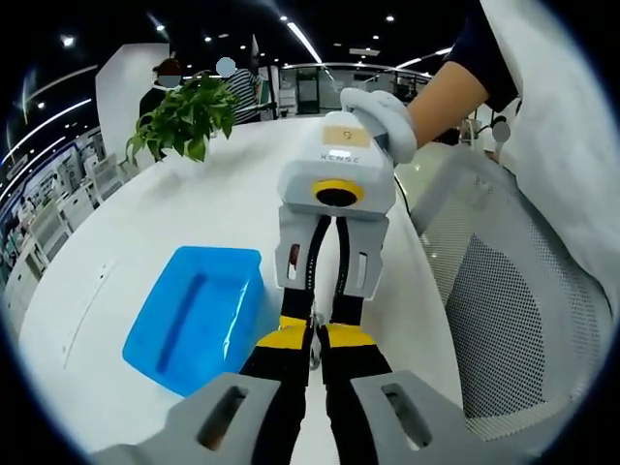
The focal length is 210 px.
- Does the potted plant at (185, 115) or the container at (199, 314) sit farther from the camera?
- the potted plant
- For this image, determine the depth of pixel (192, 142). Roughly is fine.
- 47 cm
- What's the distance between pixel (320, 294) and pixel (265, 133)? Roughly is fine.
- 108 cm
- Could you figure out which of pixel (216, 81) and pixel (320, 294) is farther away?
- pixel (216, 81)
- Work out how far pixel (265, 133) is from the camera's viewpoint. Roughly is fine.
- 105 cm
